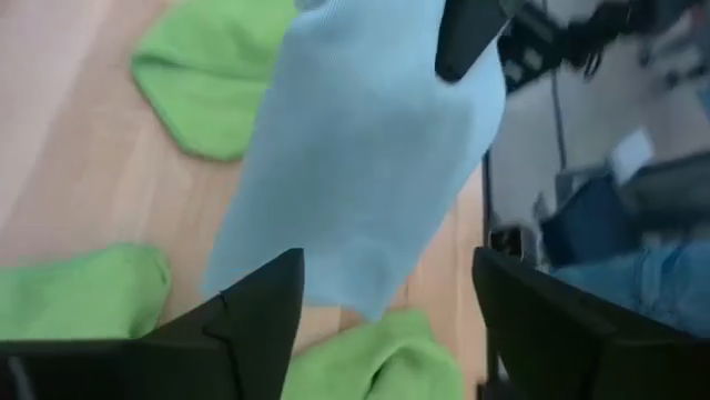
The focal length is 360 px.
Prompt: In the photo, does the green towel @ 203,62 appear to the left of the hand?
A. No
B. Yes
Response: B

Prompt: How far ahead along the tool axis is the green towel @ 203,62 from the TCP?
A. 0.23 metres
B. 0.15 metres
Response: A

Prompt: To point directly at the green towel @ 203,62, which way does the arm need to shift in the wrist camera view, upward or downward?
A. down
B. up
Response: B

